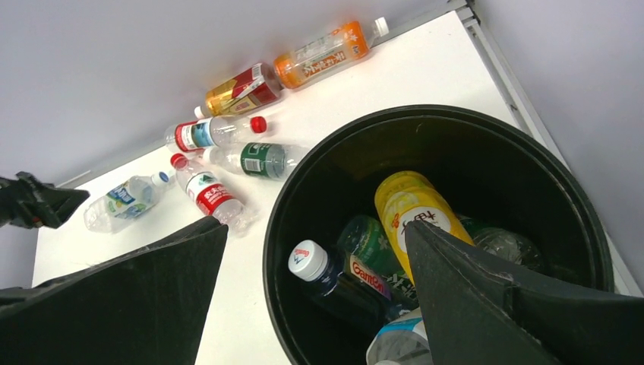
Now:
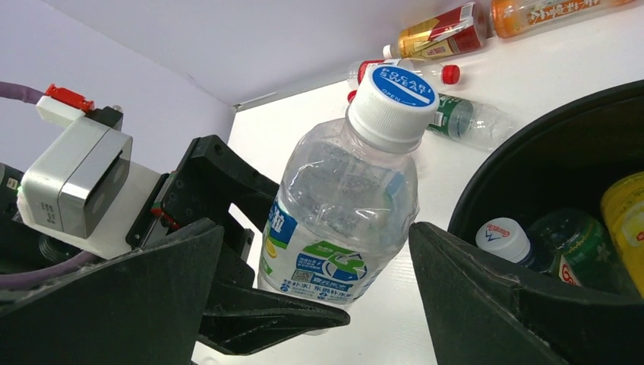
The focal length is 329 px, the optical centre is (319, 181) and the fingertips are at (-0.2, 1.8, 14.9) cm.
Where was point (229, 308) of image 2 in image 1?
out of view
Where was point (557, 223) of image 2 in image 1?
[353, 230]
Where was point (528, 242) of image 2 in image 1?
[326, 254]
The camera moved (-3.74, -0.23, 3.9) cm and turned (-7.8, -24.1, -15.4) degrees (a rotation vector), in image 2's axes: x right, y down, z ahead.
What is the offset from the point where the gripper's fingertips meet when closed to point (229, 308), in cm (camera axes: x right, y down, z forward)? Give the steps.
Match in image 1: out of view, so can't triangulate
Depth ≈ 17.2 cm
Right of the camera = (x - centre x) · depth / focal length = (229 - 319) · 17.2 / 329 = -4.7 cm
Down from the camera = (y - centre y) · depth / focal length = (308 - 181) · 17.2 / 329 = 6.6 cm
Offset = (right, down, depth) - fingertips = (-4.7, 6.6, 17.2) - (-0.2, 1.8, 14.9) = (-4.5, 4.8, 2.3) cm
Would the fingertips close on that exact spot? no
